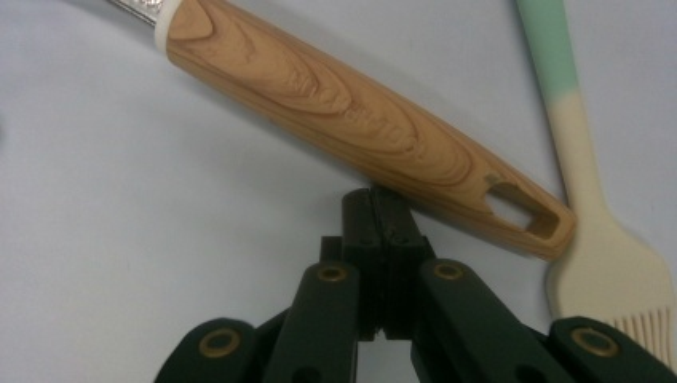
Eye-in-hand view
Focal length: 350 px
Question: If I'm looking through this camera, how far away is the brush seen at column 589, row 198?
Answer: approx. 12.0 centimetres

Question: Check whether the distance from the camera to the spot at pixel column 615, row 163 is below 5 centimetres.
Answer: no

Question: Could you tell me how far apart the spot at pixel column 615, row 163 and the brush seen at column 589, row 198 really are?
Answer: approx. 1.6 centimetres

